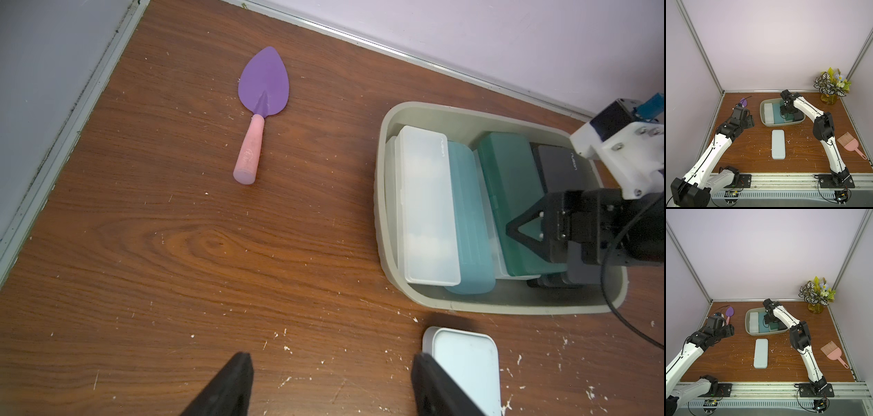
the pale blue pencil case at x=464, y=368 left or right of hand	Right
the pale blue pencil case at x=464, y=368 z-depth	274 millimeters
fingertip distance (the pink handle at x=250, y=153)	260 millimeters
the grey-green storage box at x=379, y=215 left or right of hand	Right
